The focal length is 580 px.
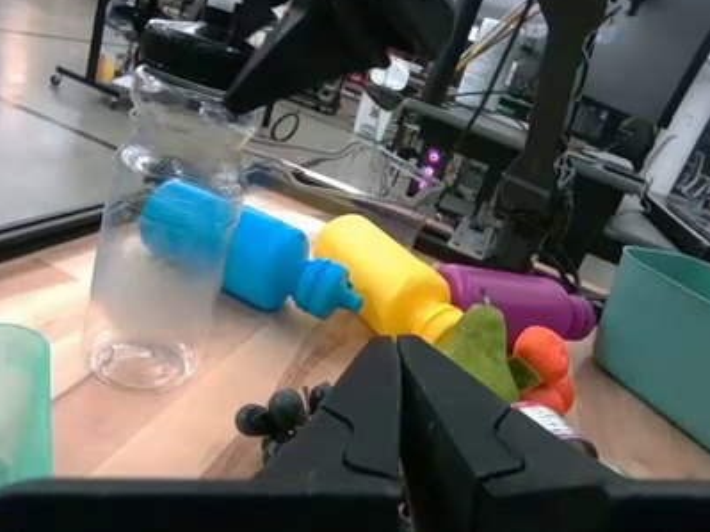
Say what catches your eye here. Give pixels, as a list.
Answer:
- clear jar (148, 269)

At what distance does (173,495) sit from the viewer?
35 millimetres

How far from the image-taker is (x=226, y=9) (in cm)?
32.2

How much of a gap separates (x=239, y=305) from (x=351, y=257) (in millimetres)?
105

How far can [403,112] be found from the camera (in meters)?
1.17

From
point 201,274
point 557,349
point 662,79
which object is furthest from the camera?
point 662,79

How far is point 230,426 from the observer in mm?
355

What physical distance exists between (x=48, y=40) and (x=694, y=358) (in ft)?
18.69

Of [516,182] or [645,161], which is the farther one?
[645,161]

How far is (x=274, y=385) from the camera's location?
406 millimetres

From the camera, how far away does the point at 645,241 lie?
1.07 meters

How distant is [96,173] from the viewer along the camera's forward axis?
2.90 meters

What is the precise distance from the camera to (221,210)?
1.025 feet

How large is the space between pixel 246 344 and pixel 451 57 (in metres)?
0.89

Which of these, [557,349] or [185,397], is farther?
[557,349]

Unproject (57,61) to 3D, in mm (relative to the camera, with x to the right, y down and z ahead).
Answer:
(-2366, -1628, 4479)

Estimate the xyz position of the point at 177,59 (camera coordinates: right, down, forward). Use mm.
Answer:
(-87, -101, 276)

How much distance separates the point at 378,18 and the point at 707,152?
5408 millimetres
